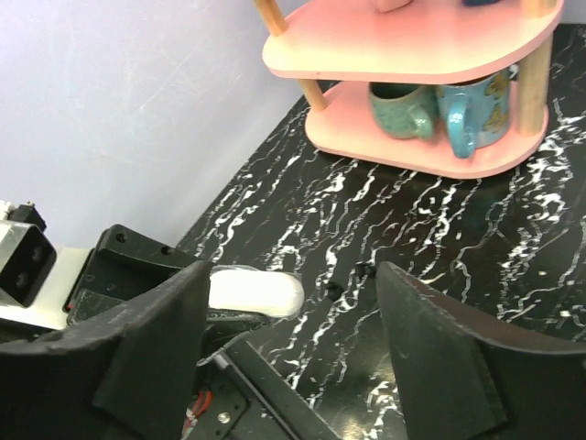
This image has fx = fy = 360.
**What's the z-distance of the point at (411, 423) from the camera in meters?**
0.110 metres

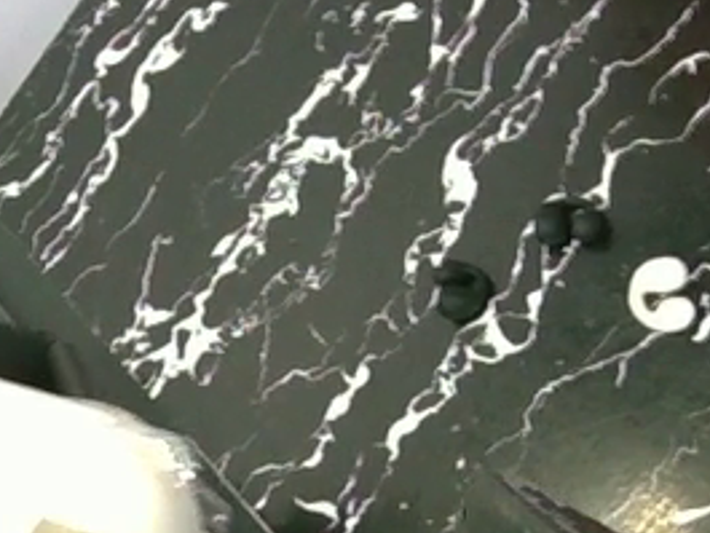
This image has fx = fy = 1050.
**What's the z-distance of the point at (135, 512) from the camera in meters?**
0.136 metres

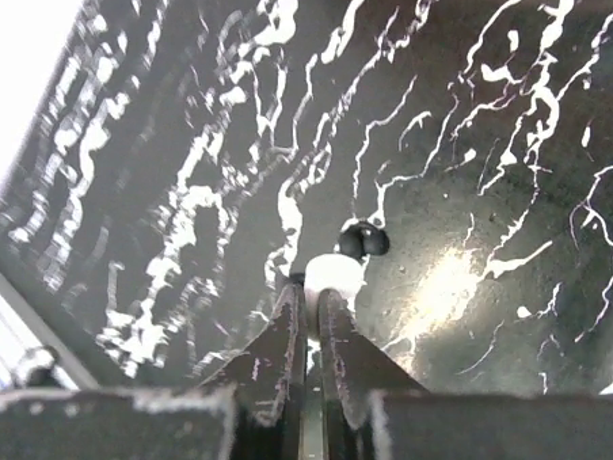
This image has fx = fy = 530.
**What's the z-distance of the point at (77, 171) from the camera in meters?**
0.476 metres

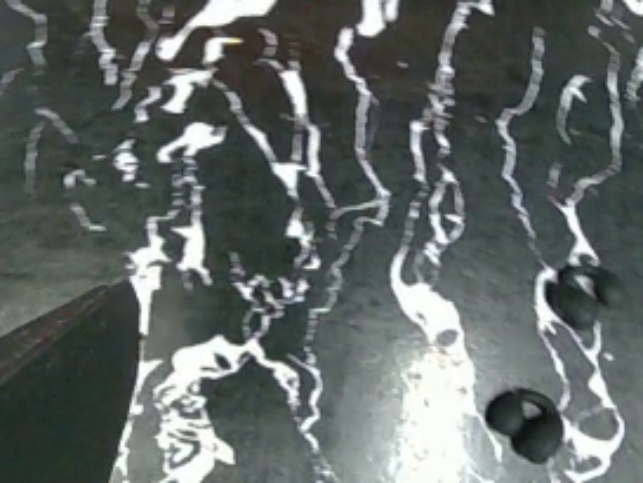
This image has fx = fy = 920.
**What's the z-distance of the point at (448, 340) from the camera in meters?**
0.334 metres

